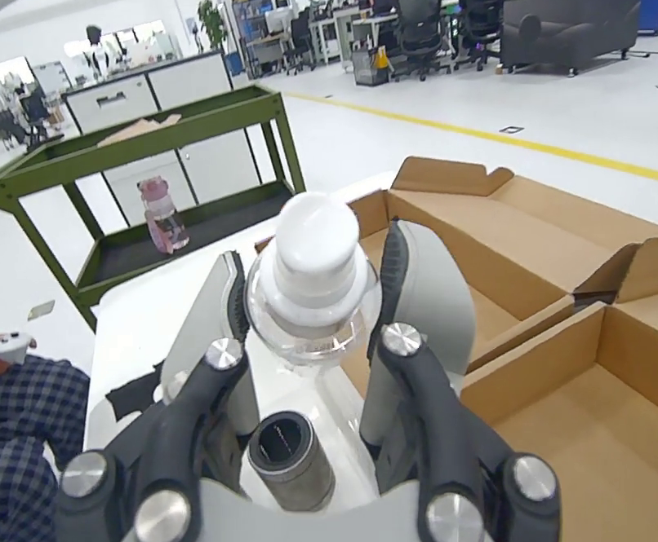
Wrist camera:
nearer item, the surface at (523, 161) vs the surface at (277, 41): the surface at (523, 161)
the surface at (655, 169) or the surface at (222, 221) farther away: the surface at (655, 169)
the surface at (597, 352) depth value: 0.33 meters
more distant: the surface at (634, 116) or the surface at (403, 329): the surface at (634, 116)
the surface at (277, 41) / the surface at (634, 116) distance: 4.98 meters
